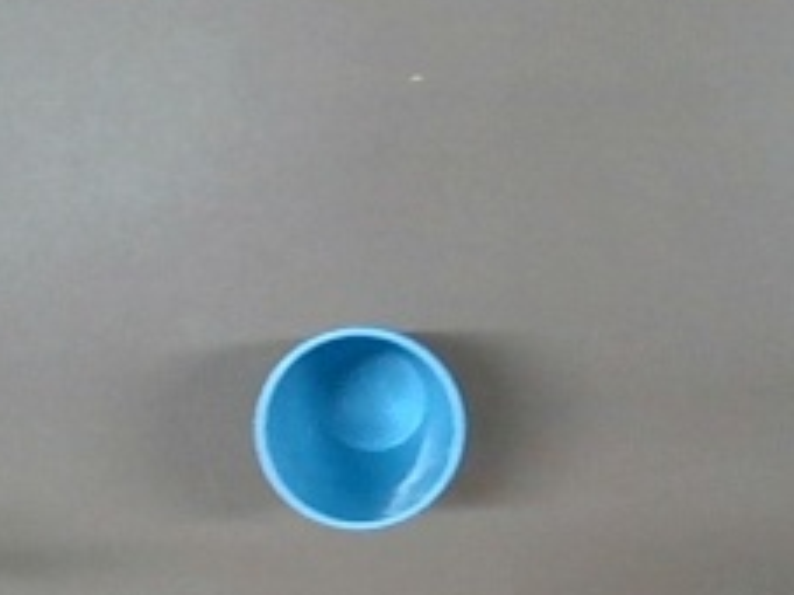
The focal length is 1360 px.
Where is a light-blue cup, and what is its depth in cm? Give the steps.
Pixel: (362, 414)
Endpoints: (257, 428), (466, 428)
Apparent size = 466 - 257 = 209 px
Real size ≈ 8.7 cm
Depth = focal length × real size / apparent size = 1360 × 8.7 / 209 = 56.6 cm
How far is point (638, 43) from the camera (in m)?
0.596
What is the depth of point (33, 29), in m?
0.605
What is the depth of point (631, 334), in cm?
61.1
